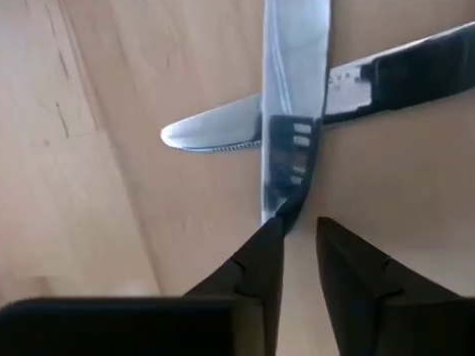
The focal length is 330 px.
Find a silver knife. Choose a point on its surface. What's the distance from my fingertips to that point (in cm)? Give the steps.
Where the fingertips would meet: at (301, 235), depth ~ 11.0 cm
Silver knife: at (296, 12), depth ~ 8.8 cm
Ahead = object depth - fingertip depth = 8.8 - 11.0 = -2.2 cm
Right of the fingertips ~ -0.3 cm
Down from the fingertips ~ -6.4 cm
Straight-line distance = sqrt(ahead**2 + right**2 + down**2) = sqrt((-2.2)**2 + (-0.3)**2 + (-6.4)**2) = 6.8 cm
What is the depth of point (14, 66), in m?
0.128
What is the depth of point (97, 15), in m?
0.110
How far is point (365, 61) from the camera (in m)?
0.087
